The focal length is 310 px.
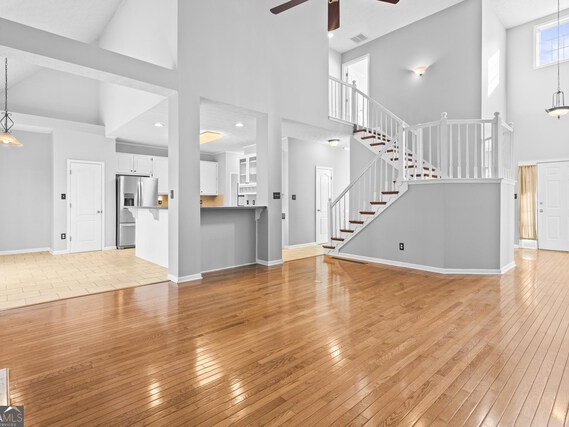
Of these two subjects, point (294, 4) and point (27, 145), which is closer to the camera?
point (294, 4)

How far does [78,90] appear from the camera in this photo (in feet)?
23.5

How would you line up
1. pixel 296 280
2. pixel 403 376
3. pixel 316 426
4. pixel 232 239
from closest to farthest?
pixel 316 426, pixel 403 376, pixel 296 280, pixel 232 239

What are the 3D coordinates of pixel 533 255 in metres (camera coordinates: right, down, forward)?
(5.37, 0.91, 6.87)

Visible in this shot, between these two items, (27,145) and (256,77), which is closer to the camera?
(256,77)

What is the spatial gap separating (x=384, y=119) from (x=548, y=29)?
4.22 m

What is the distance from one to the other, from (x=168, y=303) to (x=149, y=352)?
3.94 ft

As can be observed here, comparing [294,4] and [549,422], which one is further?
[294,4]

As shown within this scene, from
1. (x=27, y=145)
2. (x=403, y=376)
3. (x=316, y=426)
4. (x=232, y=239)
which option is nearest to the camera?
(x=316, y=426)

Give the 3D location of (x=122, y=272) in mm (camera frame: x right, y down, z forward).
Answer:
(-2626, 955, 5047)

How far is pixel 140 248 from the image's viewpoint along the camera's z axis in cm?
631

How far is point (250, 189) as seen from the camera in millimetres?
9049

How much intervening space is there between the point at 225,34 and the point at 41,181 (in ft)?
17.9

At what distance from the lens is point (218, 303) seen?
3.52 meters

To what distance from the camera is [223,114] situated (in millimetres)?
5578

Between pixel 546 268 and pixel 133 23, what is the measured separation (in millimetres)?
8301

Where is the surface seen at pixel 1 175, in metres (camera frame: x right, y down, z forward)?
(-5.94, -0.80, 6.51)

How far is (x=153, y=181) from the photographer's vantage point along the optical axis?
7.88 metres

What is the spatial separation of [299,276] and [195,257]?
1.58 meters

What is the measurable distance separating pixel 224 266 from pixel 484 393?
4.12m

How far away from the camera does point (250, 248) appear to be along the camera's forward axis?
5.73 m

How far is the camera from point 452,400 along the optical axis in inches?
69.9

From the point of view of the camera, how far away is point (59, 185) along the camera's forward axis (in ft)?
22.5
